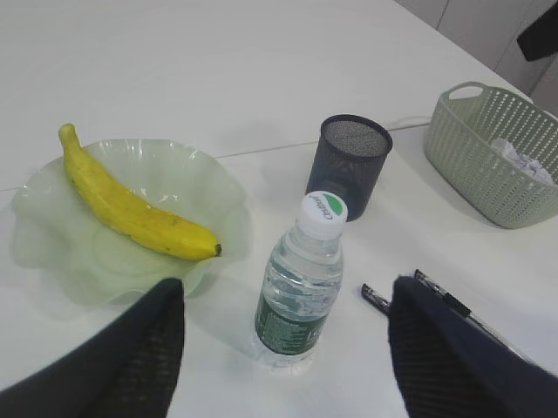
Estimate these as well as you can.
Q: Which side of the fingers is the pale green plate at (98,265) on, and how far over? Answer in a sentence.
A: Lining my fingers up with the pale green plate takes a sideways move of 18.3 centimeters left.
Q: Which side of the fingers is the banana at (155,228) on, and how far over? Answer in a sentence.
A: Lining my fingers up with the banana takes a sideways move of 12.7 centimeters left.
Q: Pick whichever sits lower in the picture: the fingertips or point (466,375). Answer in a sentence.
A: Point (466,375) is lower in the picture.
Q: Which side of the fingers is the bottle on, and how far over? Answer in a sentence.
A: Lining my fingers up with the bottle takes a sideways move of 1.2 centimeters right.
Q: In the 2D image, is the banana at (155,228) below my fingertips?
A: No.
